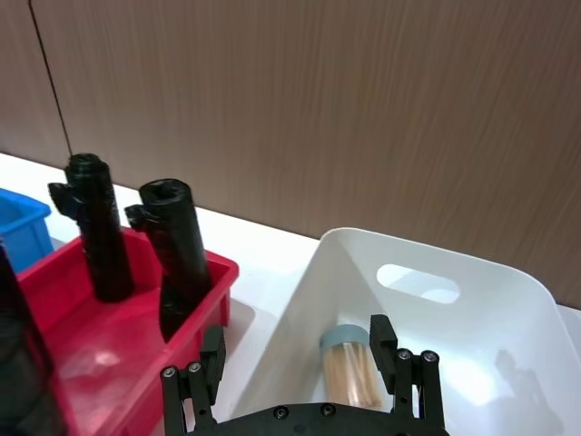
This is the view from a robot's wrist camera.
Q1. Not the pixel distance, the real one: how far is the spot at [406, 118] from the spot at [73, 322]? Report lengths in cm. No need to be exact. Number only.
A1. 42

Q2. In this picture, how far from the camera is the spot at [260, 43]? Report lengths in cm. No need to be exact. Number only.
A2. 43

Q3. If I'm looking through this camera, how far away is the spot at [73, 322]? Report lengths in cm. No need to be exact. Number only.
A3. 37

